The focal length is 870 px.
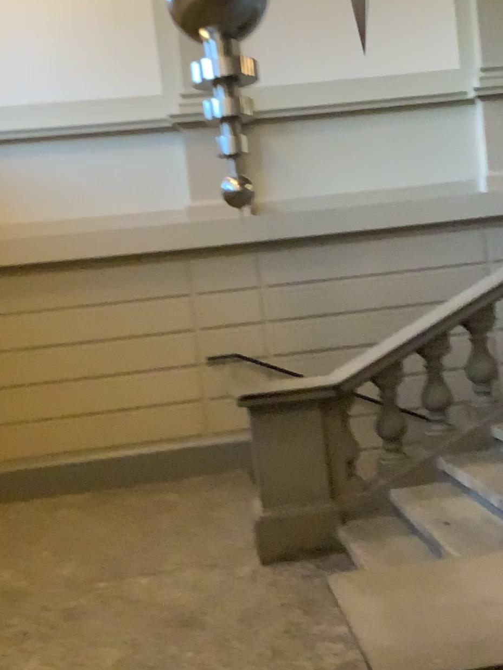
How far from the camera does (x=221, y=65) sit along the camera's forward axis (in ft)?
15.4

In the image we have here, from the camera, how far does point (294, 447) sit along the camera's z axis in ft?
16.2

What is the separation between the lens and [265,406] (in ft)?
16.2

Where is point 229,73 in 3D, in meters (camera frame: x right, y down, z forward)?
(-0.12, -1.43, 4.72)

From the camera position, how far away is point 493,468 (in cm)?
480

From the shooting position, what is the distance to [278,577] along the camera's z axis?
4611 mm

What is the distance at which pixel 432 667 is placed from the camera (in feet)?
4.48

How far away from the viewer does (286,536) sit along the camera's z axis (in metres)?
4.85

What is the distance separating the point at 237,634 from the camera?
12.9 feet

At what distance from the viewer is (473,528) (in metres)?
4.11
